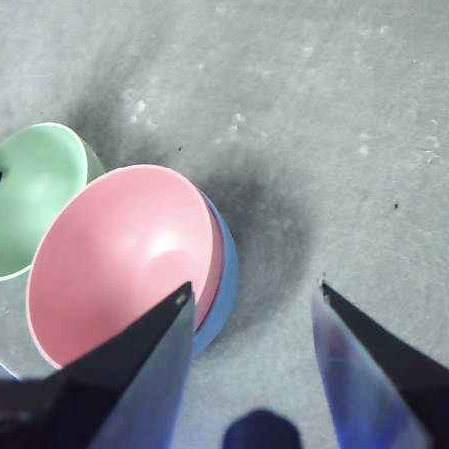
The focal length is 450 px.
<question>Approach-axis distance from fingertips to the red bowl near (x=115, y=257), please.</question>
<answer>Something like 8.9 inches.</answer>
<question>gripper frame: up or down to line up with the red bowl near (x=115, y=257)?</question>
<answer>Move down.</answer>
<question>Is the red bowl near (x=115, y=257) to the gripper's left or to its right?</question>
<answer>Should be left.</answer>
